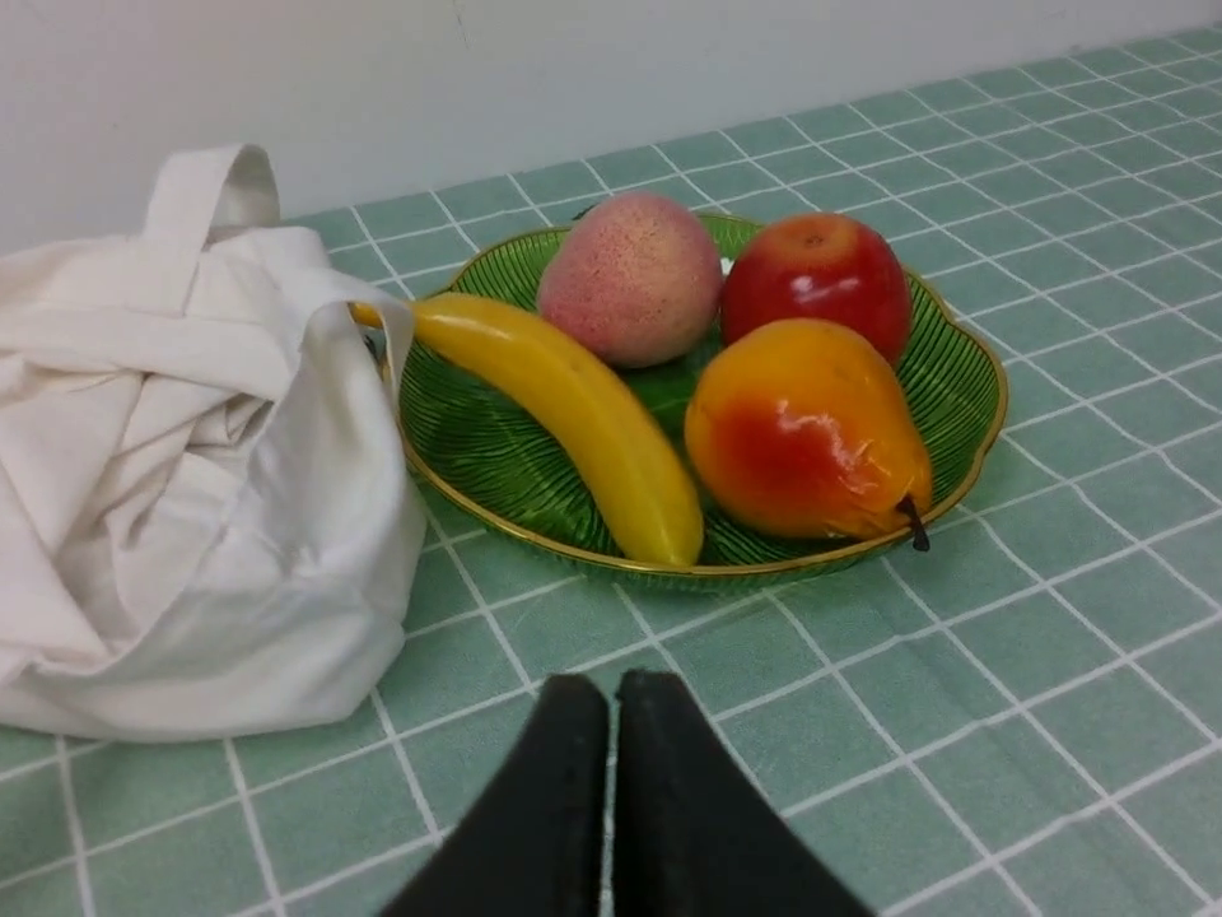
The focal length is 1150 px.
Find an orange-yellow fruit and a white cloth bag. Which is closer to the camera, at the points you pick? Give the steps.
Orange-yellow fruit: pixel (808, 456), depth ≈ 38.9 cm
White cloth bag: pixel (112, 456), depth ≈ 43.2 cm
Compare the depths: 38.9 < 43.2
Closer to the camera: orange-yellow fruit
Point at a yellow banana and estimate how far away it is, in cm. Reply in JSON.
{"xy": [480, 333], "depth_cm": 47.2}
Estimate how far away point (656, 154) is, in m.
0.70
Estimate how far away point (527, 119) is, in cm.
66.5
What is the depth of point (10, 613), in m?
0.36
